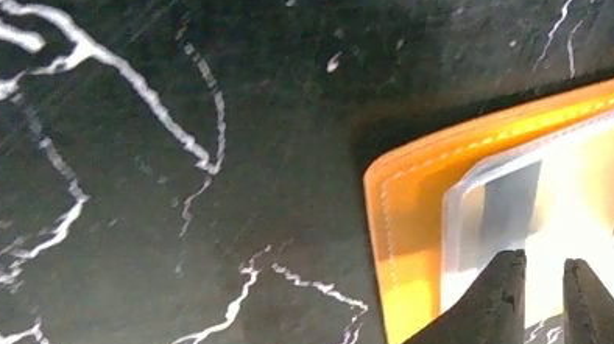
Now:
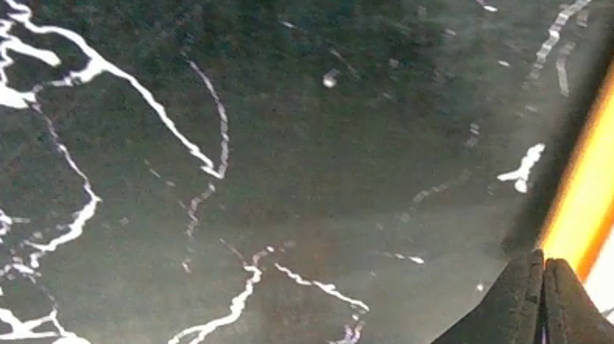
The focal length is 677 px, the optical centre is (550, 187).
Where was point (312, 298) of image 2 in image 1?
[310, 300]
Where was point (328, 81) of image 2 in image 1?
[330, 65]
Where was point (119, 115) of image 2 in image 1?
[106, 106]
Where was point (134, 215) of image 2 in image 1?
[124, 216]
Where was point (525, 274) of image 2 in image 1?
moved
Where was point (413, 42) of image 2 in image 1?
[421, 22]
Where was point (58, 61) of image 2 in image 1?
[40, 46]
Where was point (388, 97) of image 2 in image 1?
[393, 81]
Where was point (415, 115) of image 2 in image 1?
[420, 101]
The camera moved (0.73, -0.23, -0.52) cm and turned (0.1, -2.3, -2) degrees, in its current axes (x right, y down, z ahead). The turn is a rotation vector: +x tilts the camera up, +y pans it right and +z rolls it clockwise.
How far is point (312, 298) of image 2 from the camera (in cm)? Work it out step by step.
In image 1: (310, 300)
Lens distortion: small
Corrected for the turn = (310, 300) rotated by (-0.1, 2.3, 2) degrees = (336, 292)
Shift in x = 336 − 312 = 24 px
Pixels from centre = 336 − 550 = -214 px
Depth = (focal length × move right − pixels from centre × move ahead) / shift = (677 × 0.73 − (-214) × (-0.52)) / 24 = (494.21 − 111.28) / 24 = 382.93 / 24 = 16.0 cm
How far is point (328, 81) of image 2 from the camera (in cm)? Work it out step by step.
In image 1: (330, 65)
Lens distortion: small
Corrected for the turn = (330, 65) rotated by (-0.1, 2.3, 2) degrees = (364, 61)
Shift in x = 364 − 328 = 36 px
Pixels from centre = 364 − 550 = -186 px
Depth = (focal length × move right − pixels from centre × move ahead) / shift = (677 × 0.73 − (-186) × (-0.52)) / 36 = (494.21 − 96.72) / 36 = 397.49 / 36 = 11.0 cm
